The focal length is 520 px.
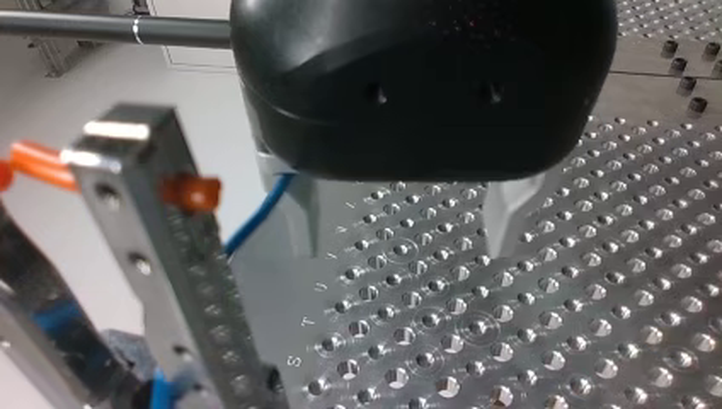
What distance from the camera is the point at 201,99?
5.732ft

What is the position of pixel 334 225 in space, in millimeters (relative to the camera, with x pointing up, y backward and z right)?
(-3, -275, -17)

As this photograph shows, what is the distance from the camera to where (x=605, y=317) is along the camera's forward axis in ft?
0.736

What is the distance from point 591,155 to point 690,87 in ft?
0.376

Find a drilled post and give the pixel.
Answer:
(183, 282)

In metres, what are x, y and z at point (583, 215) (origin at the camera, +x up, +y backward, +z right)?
(0.003, -0.272, 0.113)

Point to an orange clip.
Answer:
(193, 191)

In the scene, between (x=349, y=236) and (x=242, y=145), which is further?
(x=242, y=145)

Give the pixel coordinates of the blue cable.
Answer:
[257, 215]

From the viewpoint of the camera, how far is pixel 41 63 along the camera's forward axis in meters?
1.968

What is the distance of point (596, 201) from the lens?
0.919 feet

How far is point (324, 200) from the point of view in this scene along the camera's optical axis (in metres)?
0.290

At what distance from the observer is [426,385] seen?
0.204 m

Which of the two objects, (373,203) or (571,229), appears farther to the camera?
(373,203)

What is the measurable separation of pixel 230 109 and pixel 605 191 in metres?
1.560

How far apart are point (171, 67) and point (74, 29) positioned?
1.440m

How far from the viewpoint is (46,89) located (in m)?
1.841

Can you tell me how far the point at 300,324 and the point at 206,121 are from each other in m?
1.543

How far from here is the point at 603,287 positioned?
0.237 m

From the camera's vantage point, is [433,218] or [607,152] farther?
[607,152]
